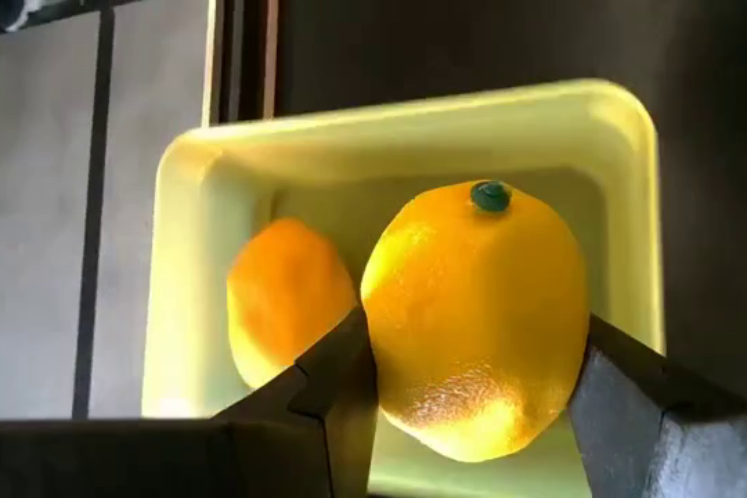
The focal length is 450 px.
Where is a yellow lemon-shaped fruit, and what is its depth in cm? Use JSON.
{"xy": [473, 282], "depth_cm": 7.8}
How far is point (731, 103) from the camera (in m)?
0.182
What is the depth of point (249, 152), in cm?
19.3
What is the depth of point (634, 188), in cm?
13.7
